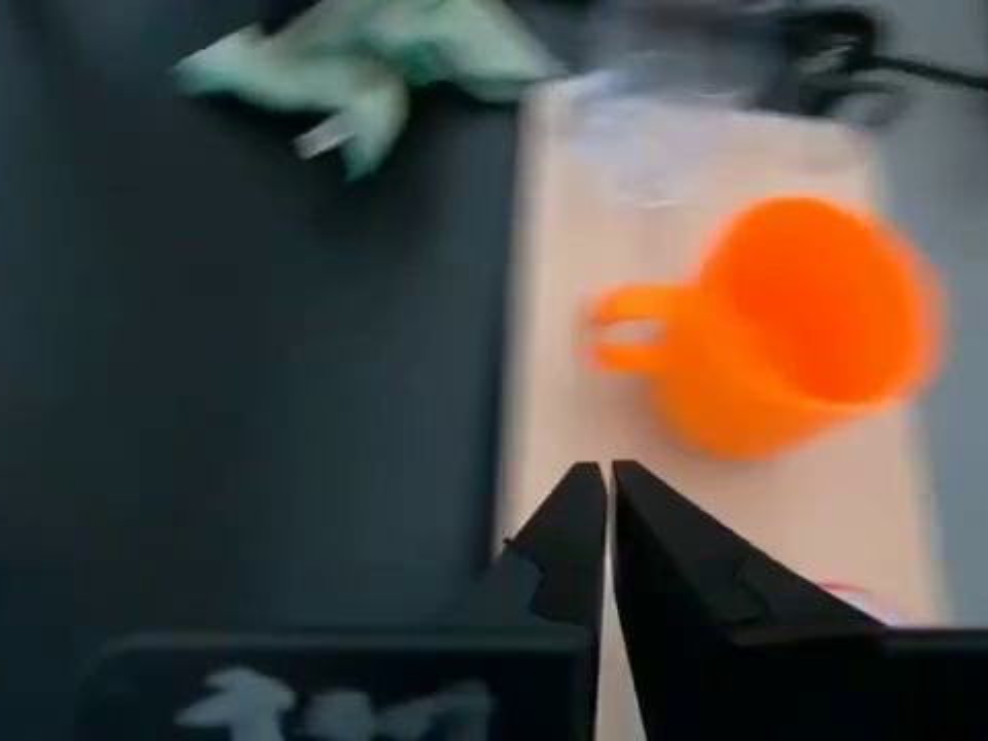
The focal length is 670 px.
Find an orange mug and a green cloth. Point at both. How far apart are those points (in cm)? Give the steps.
Orange mug: at (793, 346), depth ≈ 29.0 cm
Green cloth: at (367, 48), depth ≈ 49.7 cm
Offset across the image ≈ 33.4 cm
Depth offset = 49.7 - 29.0 = 20.7 cm
Distance = √(offset across the image² + depth offset²) = √(33.4² + 20.7²) = 39.3 cm
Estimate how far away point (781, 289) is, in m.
0.28
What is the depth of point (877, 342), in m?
0.26
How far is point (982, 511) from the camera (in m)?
1.26
